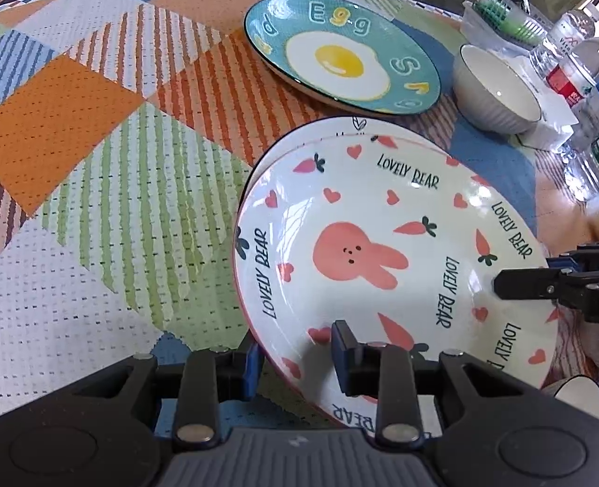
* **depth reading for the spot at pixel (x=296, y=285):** 0.171 m.
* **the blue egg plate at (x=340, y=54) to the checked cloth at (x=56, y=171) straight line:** 0.277 m.
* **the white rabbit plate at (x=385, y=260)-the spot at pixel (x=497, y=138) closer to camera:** The white rabbit plate at (x=385, y=260).
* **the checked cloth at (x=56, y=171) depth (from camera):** 0.195 m.
